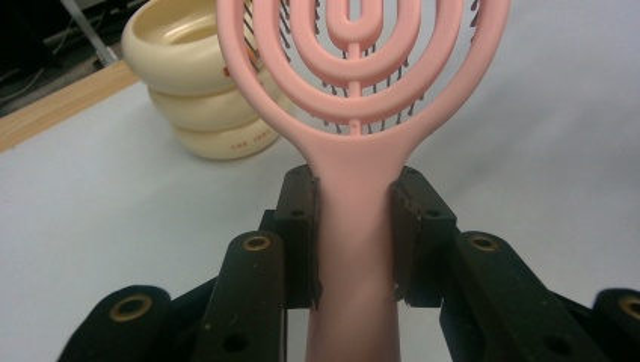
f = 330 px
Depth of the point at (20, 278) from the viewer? About 0.222 m from the camera.
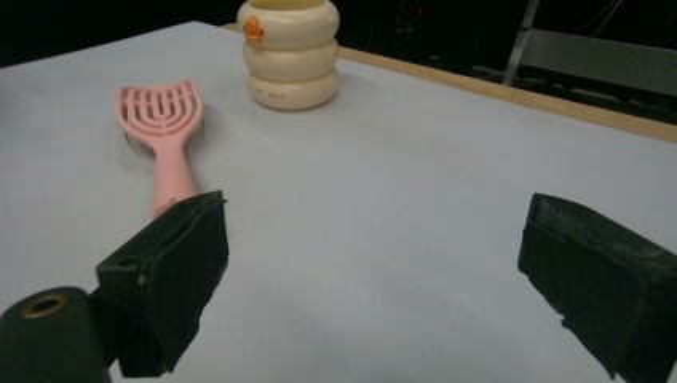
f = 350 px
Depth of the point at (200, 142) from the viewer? About 0.327 m from the camera.
